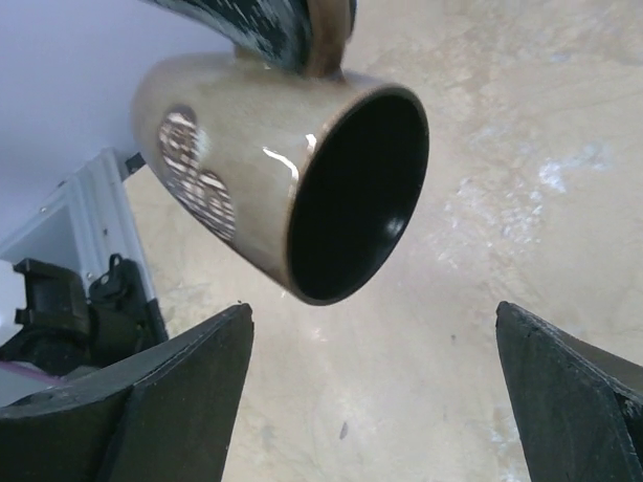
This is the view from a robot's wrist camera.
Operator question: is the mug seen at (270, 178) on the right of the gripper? No
